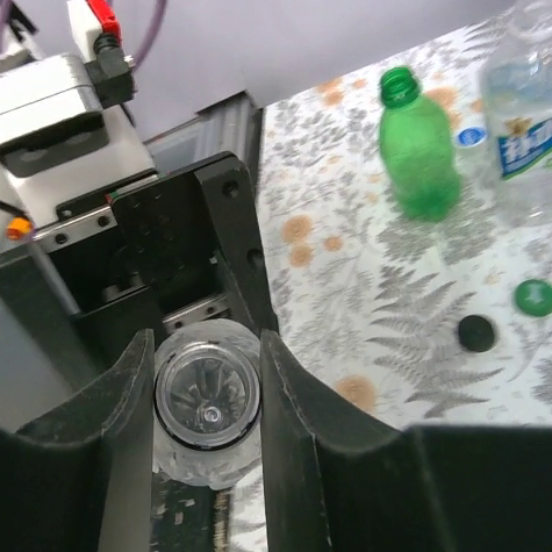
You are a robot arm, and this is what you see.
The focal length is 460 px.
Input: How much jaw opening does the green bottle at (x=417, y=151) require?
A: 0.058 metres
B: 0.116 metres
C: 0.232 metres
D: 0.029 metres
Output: A: 0.058 metres
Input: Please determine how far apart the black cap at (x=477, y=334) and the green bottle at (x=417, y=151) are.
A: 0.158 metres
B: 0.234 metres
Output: A: 0.158 metres
